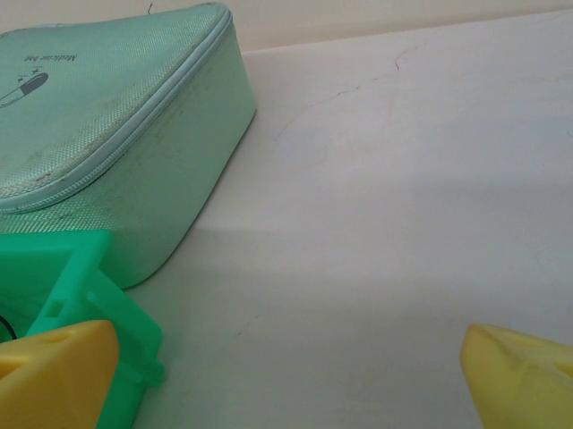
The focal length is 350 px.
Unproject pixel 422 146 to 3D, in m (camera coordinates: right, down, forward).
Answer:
(0.099, -0.049, 0.253)

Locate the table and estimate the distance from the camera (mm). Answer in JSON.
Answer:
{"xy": [403, 179], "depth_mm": 235}

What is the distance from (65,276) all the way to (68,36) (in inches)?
9.75

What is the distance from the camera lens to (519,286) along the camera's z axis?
17.2cm

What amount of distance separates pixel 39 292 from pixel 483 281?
0.717 feet

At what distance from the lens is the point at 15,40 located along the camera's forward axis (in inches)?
11.84

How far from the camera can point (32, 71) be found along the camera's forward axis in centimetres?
25.5

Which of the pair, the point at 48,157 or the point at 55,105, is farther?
the point at 55,105

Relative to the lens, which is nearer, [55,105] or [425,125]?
[55,105]

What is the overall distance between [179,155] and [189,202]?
0.104ft

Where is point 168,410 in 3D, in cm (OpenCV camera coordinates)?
(-5.5, 9.3, 16.5)

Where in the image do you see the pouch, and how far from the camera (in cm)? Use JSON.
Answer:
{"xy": [108, 134], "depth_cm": 16.9}

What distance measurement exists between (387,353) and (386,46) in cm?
31.5

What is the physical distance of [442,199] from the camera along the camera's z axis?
217 millimetres

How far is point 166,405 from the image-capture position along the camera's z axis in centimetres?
16.7

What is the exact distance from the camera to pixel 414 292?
0.181 metres

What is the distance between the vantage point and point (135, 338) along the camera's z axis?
0.155m

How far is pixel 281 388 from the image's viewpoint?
0.532ft

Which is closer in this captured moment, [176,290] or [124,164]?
[124,164]
